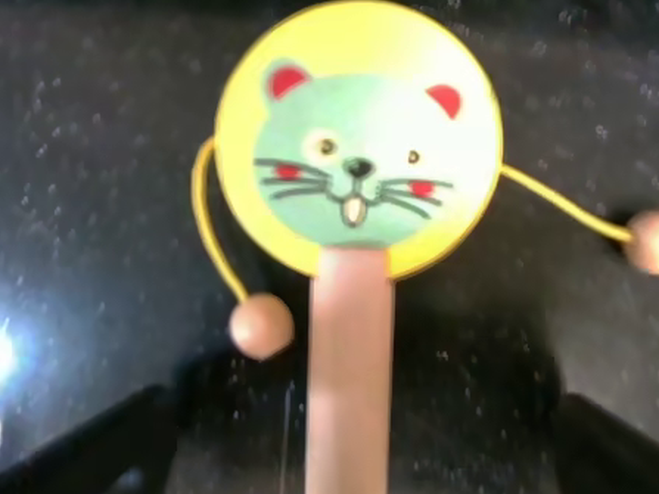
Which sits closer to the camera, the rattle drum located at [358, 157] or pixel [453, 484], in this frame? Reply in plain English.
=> The nearer to the camera, of the rattle drum located at [358, 157] and pixel [453, 484], is the rattle drum located at [358, 157].
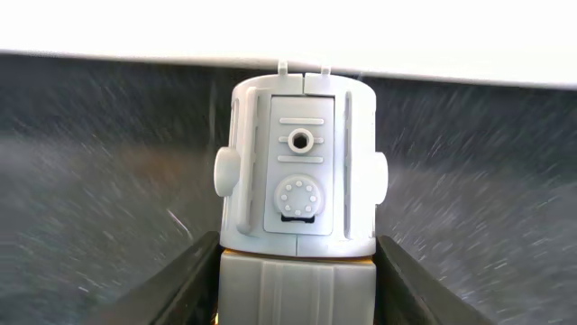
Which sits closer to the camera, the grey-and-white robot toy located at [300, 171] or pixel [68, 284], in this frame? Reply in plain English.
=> The nearer to the camera, of the grey-and-white robot toy located at [300, 171] and pixel [68, 284], is the grey-and-white robot toy located at [300, 171].
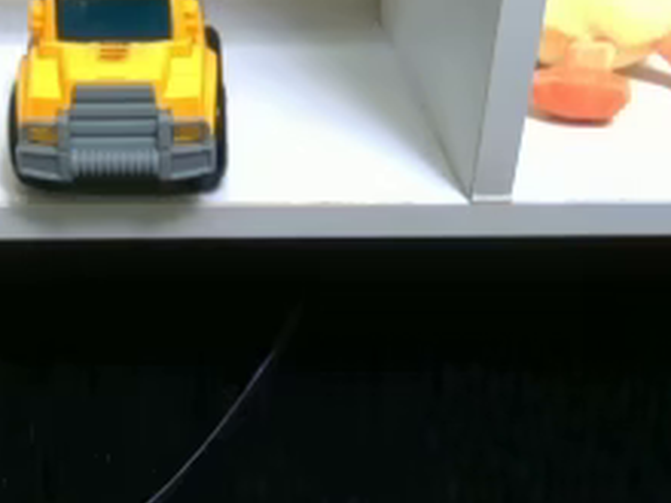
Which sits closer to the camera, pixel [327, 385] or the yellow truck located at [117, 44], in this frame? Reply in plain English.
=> The nearer to the camera, of pixel [327, 385] and the yellow truck located at [117, 44], is the yellow truck located at [117, 44].
